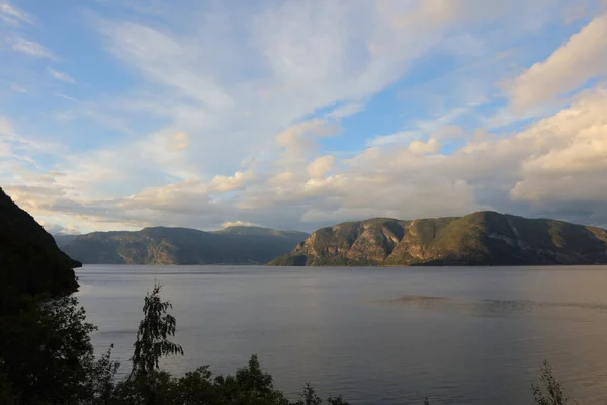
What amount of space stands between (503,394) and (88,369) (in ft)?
167

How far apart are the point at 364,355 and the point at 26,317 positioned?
58906 mm

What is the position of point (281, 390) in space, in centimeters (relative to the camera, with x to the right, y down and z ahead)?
(-294, 2537, 5959)

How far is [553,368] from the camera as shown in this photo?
70.6 m

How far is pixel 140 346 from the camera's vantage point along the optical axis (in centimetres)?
4128

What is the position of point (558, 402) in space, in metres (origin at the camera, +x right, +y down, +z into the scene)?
(17.84, 13.96, 30.80)

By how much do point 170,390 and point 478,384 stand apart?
4822cm

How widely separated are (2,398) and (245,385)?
22756 mm

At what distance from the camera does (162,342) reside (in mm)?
40156

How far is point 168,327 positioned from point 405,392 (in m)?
34.4

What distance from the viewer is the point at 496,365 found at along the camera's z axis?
7275cm

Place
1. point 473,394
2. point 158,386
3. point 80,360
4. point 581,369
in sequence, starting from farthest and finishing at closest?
point 581,369 → point 473,394 → point 80,360 → point 158,386

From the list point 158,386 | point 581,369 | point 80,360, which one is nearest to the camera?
point 158,386

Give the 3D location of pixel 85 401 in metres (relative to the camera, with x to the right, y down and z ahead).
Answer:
(-17.93, 16.35, 36.25)

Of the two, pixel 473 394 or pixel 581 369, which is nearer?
pixel 473 394

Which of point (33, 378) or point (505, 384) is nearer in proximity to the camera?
point (33, 378)

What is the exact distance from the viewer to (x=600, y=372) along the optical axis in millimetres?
67938

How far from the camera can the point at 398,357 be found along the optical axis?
7744cm

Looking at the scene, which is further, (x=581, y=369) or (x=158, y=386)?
(x=581, y=369)

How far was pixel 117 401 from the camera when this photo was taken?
1209 inches

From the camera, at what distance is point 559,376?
2603 inches

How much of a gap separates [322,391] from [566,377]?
1465 inches

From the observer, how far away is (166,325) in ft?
136
